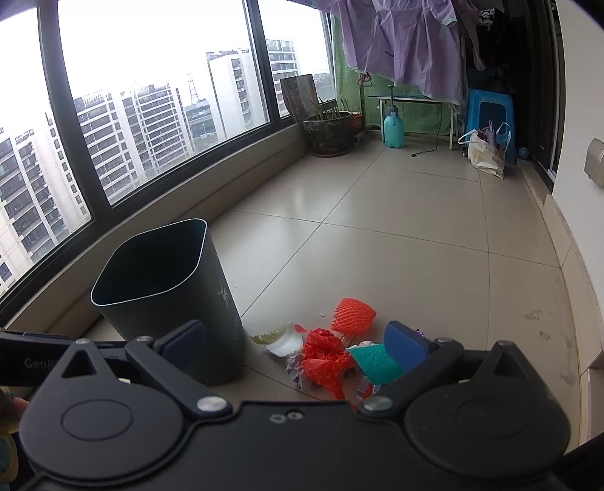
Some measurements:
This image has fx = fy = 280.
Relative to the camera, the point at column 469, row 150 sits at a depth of 1.38 m.
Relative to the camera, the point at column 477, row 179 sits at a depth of 1.24 m.
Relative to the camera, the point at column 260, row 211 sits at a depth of 1.23 m.
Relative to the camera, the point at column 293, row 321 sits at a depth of 0.67 m.
